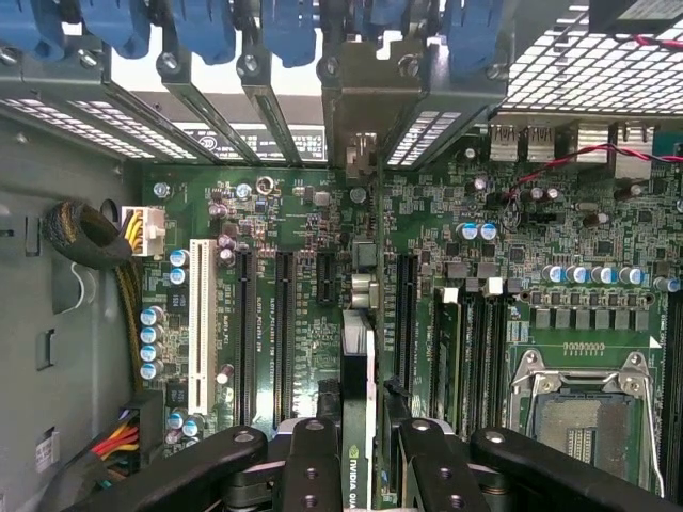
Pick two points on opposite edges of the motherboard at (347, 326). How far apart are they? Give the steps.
Real size ~ 27.3 cm
Edges: (146, 326), (671, 326)
Apparent size = 671 - 146 = 525 px
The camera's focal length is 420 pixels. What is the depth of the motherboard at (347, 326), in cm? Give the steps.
Depth = focal length * real size / apparent size = 420 * 27.3 / 525 = 21.8 cm
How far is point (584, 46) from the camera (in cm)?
12.1
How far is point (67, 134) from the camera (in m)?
0.15
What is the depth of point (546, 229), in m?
0.22
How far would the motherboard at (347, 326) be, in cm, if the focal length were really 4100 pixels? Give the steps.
Depth = focal length * real size / apparent size = 4100 * 27.3 / 525 = 213.2 cm
